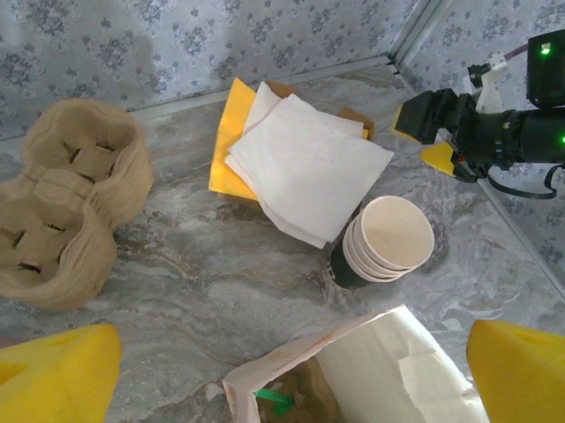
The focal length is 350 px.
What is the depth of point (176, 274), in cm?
46.2
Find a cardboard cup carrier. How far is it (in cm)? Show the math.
Pixel: (66, 207)
Edge pixels: (18, 300), (115, 107)
Span in pixels = √((115 - 18)² + (300 - 107)²) = 216 px
True span ≈ 21.8 cm
Distance from the camera = focal length · true span / span in pixels = 350 · 21.8 / 216 = 35.3 cm
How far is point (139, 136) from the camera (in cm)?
37.8
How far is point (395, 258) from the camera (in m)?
0.45
